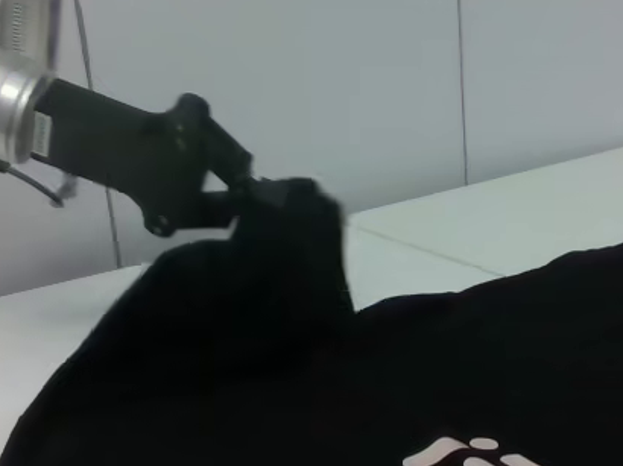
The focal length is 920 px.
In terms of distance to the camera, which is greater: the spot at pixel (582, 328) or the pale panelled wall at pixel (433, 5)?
The pale panelled wall at pixel (433, 5)
